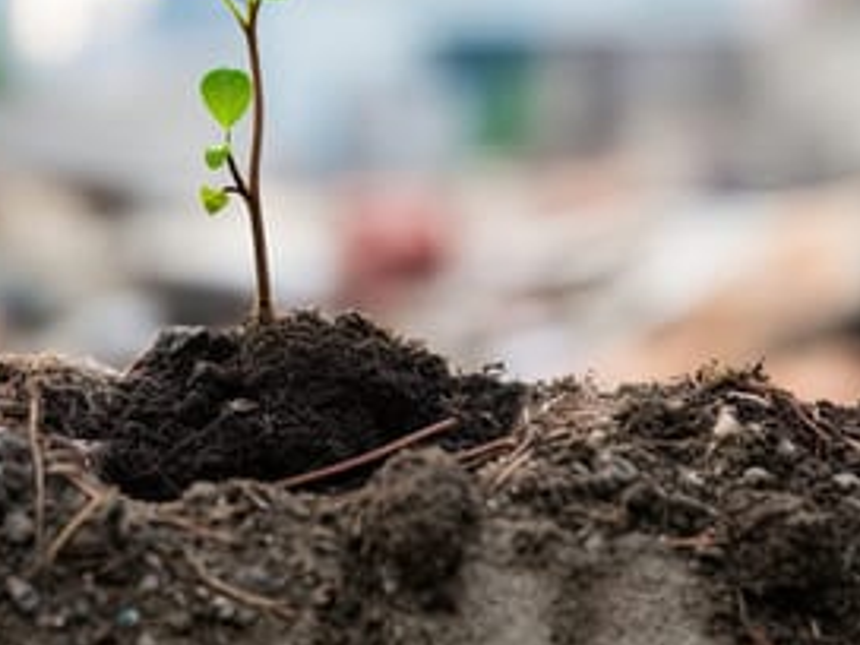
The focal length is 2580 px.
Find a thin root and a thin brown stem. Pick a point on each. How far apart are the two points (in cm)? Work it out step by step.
Thin root: at (368, 456), depth ≈ 62.9 cm
Thin brown stem: at (257, 156), depth ≈ 63.9 cm
Gap in the image plane ≈ 7.8 cm
Depth gap = 63.9 - 62.9 = 1.0 cm
Distance = √(gap in the image plane² + depth gap²) = √(7.8² + 1.0²) = 7.9 cm
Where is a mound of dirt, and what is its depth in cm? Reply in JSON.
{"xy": [282, 403], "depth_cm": 65.8}
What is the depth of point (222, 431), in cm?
65.4
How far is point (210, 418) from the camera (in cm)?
66.4
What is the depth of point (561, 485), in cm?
61.2
